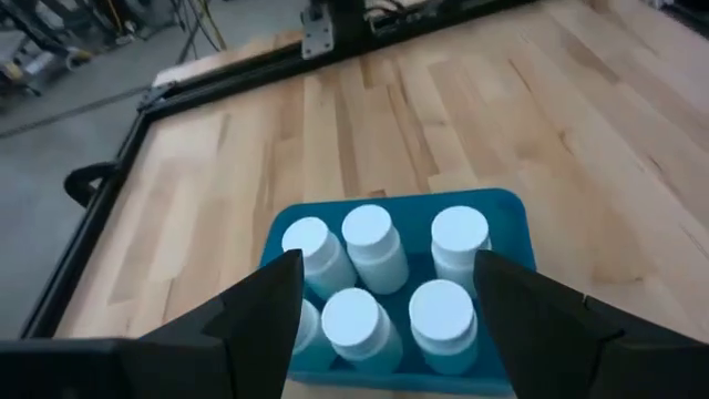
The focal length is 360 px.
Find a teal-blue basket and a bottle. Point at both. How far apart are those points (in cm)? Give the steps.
Teal-blue basket: at (432, 381), depth ≈ 21.7 cm
Bottle: at (372, 239), depth ≈ 25.4 cm
Offset across the image ≈ 9.0 cm
Depth offset = 25.4 - 21.7 = 3.7 cm
Straight-line distance = sqrt(offset across the image^2 + depth offset^2) = sqrt(9.0^2 + 3.7^2) = 9.7 cm
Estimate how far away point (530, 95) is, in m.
0.448
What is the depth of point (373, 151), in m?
0.456
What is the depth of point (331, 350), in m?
0.255
